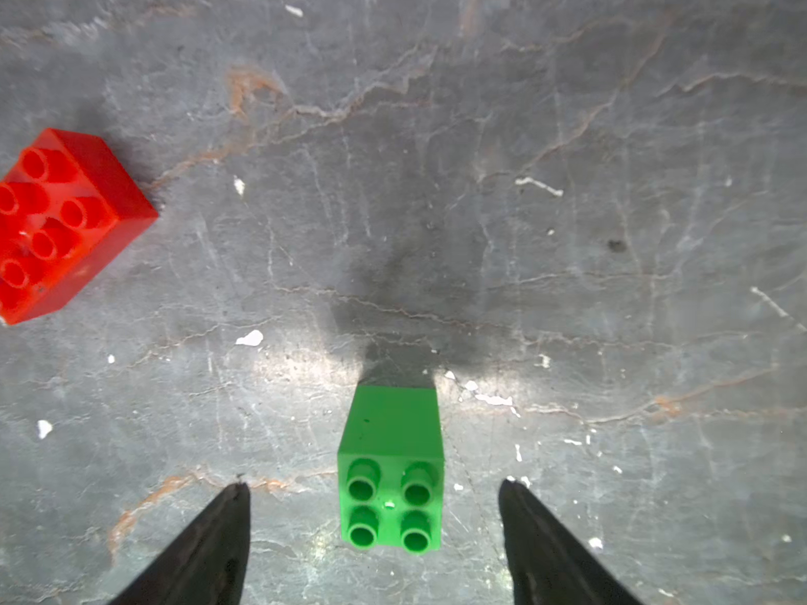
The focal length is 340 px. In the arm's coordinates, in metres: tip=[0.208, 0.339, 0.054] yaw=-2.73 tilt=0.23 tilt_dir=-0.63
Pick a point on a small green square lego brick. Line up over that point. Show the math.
Small green square lego brick: at (390, 477)
Where the gripper would land: (381, 486)
Offset right in the picture: about 0.003 m
Offset up in the picture: about 0.001 m
Picture right, in the arm's axes = (cos(yaw), sin(yaw)) = (cos(-2.73), sin(-2.73)) = (-0.916, -0.400)
Picture up, in the arm's axes = (-sin(yaw), cos(yaw)) = (0.400, -0.916)
Move = offset right * picture right + offset up * picture up = 0.003 * (-0.916, -0.400) + 0.001 * (0.400, -0.916) = (-0.002, -0.002) m
Target = tip + move = (0.208, 0.339) + (-0.002, -0.002) = (0.206, 0.337) m
Length of the move = sqrt((-0.002)^2 + (-0.002)^2) = 0.003 m
Lined up before moving (within 0.02 m)? 0.003 < 0.02, so yes
